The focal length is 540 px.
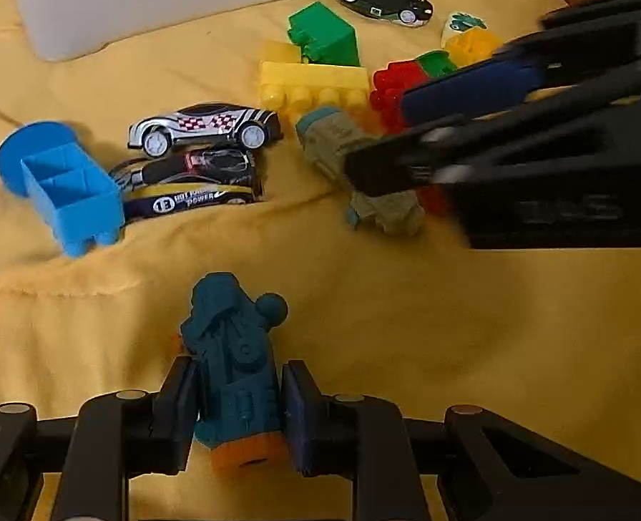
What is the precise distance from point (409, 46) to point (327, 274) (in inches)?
6.67

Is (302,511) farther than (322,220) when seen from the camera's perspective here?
No

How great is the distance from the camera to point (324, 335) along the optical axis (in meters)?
0.17

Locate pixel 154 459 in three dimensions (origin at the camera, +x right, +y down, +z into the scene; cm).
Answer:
(-3.1, 3.8, 9.4)

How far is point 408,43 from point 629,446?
23.8 centimetres

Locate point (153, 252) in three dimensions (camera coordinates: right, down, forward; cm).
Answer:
(-5.9, -0.3, 18.2)

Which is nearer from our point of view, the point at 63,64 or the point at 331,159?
the point at 331,159

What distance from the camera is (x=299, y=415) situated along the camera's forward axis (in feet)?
0.36

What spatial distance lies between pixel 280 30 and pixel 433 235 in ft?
0.51

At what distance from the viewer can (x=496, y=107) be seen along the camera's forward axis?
0.17 meters

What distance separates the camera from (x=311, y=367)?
16.7 cm

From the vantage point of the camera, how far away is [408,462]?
0.08 m

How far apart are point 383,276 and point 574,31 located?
10.8 cm

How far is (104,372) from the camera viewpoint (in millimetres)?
154

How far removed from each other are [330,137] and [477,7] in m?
0.20

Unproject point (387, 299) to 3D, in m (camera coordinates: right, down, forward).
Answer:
(0.023, 0.013, 0.185)

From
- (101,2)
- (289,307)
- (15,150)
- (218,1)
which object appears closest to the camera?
(289,307)

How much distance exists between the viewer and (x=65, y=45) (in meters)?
0.25

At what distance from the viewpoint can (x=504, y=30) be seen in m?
0.31

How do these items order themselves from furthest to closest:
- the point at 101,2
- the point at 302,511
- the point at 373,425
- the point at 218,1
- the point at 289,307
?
the point at 218,1 > the point at 101,2 > the point at 289,307 > the point at 302,511 > the point at 373,425

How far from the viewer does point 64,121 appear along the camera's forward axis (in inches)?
8.80

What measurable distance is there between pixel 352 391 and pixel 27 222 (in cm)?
13.7

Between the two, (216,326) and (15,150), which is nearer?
(216,326)
